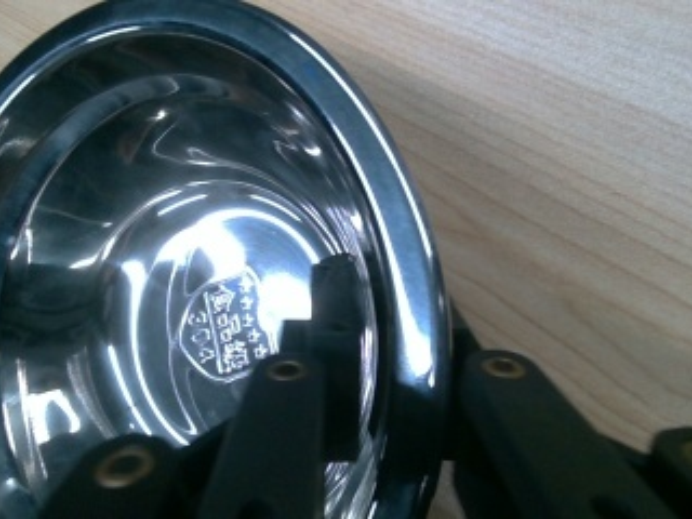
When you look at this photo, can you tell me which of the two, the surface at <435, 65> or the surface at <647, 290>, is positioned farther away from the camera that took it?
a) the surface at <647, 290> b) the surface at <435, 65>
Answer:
b
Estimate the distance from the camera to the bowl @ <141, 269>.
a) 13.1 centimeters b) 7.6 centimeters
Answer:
a
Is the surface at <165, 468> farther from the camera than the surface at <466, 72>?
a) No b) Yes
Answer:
a
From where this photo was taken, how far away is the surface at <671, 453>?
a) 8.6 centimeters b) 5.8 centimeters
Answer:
b
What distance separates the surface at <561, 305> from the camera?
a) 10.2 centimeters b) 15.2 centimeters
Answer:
a
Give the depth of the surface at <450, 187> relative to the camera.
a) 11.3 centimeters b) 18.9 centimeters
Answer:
a
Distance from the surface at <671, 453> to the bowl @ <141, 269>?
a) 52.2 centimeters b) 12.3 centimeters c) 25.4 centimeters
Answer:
b
